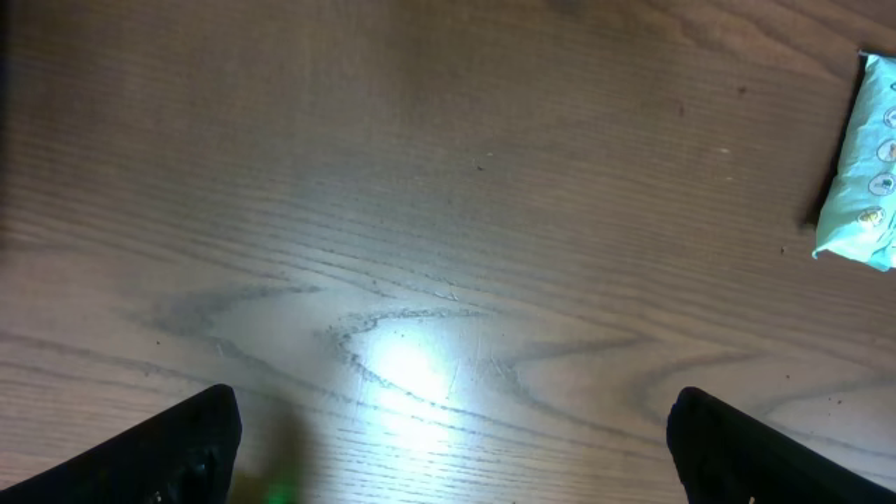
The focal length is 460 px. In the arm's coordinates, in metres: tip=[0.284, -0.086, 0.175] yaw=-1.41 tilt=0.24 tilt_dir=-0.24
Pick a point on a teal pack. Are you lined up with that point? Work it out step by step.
Teal pack: pixel (857, 221)
Spot straight below the gripper: (421, 238)
Error right in the image ≈ 0.260 m
Error up in the image ≈ 0.012 m
Image right, in the arm's axes = (cos(yaw), sin(yaw)) = (cos(-1.41), sin(-1.41)) = (0.160, -0.987)
Image up, in the arm's axes = (-sin(yaw), cos(yaw)) = (0.987, 0.160)
Move = error right × image right + error up × image up = 0.260 × (0.160, -0.987) + 0.012 × (0.987, 0.160) = (0.053, -0.255) m
New position = tip + move = (0.284, -0.086) + (0.053, -0.255) = (0.337, -0.341) m
Distance to move = √(0.053² + (-0.255)²) = 0.260 m
Lined up (within 0.02 m)? 0.260 ≥ 0.02, so no
